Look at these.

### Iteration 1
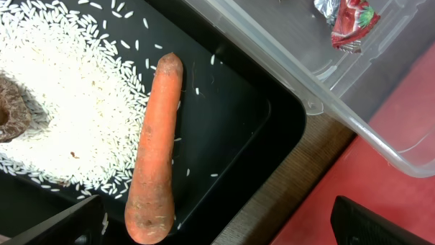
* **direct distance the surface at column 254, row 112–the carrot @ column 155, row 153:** 8.6 cm
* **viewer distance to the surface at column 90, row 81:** 16.6 cm
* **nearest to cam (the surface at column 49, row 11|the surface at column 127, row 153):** The surface at column 49, row 11

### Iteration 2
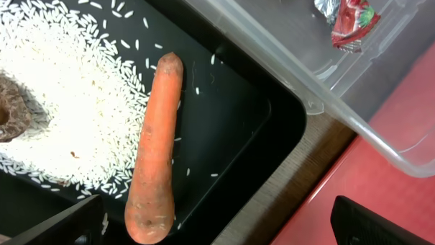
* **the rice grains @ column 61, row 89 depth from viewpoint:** 16.4 cm
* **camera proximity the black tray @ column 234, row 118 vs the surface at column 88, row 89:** The surface at column 88, row 89
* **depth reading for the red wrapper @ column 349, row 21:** 15.7 cm
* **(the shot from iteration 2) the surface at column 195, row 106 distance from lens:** 18.6 cm
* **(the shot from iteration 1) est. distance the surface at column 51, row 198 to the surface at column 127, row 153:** 7.2 cm
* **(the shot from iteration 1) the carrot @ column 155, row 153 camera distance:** 16.6 cm
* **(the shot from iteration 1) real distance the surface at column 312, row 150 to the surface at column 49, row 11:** 23.2 cm
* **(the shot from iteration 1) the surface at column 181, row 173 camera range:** 20.3 cm
